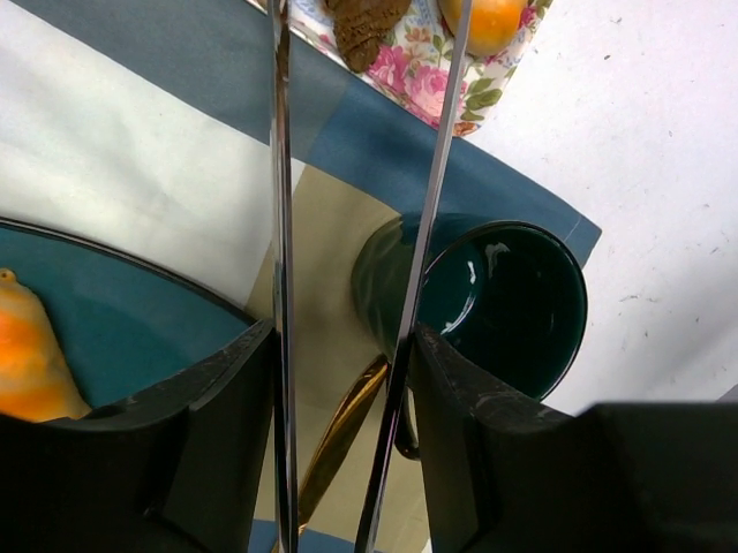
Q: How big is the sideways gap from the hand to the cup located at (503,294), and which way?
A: Right: 8.3 centimeters
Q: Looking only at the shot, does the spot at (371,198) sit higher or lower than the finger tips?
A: Higher
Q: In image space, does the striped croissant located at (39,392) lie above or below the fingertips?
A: Below
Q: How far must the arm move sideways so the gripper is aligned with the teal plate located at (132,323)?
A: Left: 10.0 centimeters
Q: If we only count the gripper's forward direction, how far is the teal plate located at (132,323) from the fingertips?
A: Approx. 3.4 centimeters
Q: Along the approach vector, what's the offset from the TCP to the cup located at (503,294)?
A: Approx. 7.0 centimeters
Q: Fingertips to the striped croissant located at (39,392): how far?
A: Approx. 13.4 centimeters
